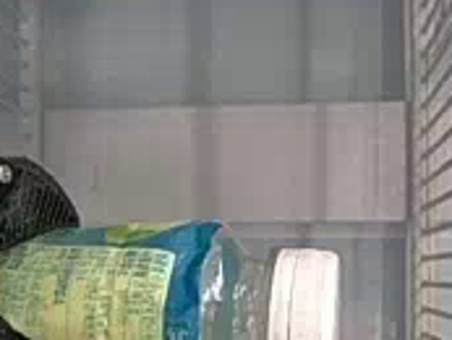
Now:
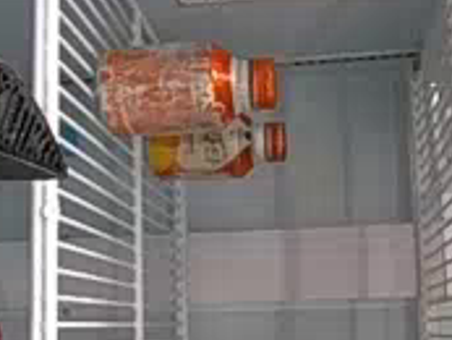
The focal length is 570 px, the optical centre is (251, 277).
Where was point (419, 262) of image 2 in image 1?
[411, 164]
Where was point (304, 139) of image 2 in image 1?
out of view
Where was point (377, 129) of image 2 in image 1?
out of view
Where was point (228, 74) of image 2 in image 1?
out of view
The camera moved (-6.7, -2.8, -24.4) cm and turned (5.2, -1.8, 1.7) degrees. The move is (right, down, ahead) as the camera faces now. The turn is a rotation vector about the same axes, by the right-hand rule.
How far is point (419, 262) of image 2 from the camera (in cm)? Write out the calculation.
Match in image 1: (411, 164)
Lens distortion: small
Without the rotation = (411, 164) rotated by (-5.2, 1.8, -1.7) degrees = (425, 211)
Parallax in y = 211 − 262 = -51 px
Pixels from centre = 211 − 277 = -66 px
Depth = (focal length × move down − pixels from centre × move ahead) ÷ parallax = (570 × (-2.8) − (-66) × (-24.4)) ÷ (-51) = (-1596 − 1610.4) ÷ (-51) = -3206.4 ÷ (-51) = 62.9 cm
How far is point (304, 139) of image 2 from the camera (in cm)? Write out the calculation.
Match in image 1: out of view, so can't triangulate
Depth ≈ 67.6 cm
